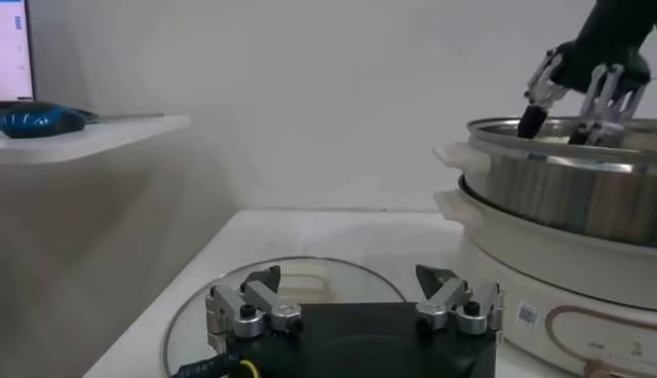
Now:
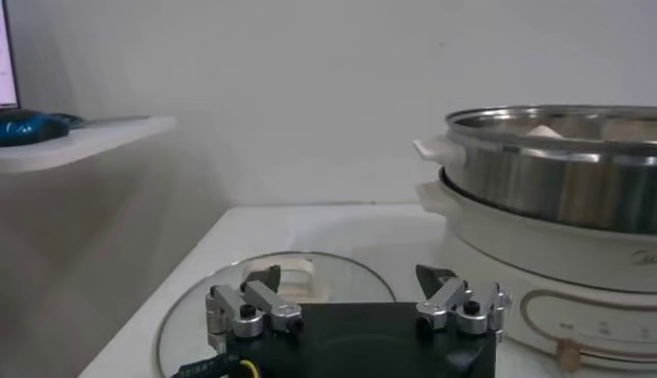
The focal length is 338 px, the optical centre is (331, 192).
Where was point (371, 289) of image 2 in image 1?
[383, 295]
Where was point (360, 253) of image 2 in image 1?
[372, 260]
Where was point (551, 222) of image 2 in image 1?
[581, 234]
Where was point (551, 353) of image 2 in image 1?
[579, 374]
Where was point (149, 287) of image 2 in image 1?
[154, 286]
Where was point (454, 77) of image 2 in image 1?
[471, 85]
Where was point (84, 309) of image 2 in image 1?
[88, 307]
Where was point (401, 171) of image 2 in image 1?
[414, 178]
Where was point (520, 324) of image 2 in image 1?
[546, 341]
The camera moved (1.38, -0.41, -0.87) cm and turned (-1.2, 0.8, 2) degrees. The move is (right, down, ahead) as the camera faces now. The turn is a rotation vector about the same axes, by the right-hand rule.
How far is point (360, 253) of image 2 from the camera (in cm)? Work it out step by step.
In image 1: (372, 260)
Lens distortion: small
Corrected for the turn = (372, 260) rotated by (1.2, -0.8, -2) degrees = (369, 251)
Disparity in x = 369 − 360 = 9 px, too small to triangulate
Depth ≈ 55.0 cm
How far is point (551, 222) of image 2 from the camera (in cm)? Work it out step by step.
In image 1: (581, 234)
Lens distortion: small
Corrected for the turn = (581, 234) rotated by (1.2, -0.8, -2) degrees = (574, 218)
Disparity in x = 574 − 551 = 23 px
Pixels from centre = 574 − 331 = 243 px
Depth = (focal length × move right − pixels from centre × move ahead) / disparity = (338 × 1.38 − 243 × (-0.87)) / 23 = (466.44 − (-211.41)) / 23 = 677.85 / 23 = 29.5 cm
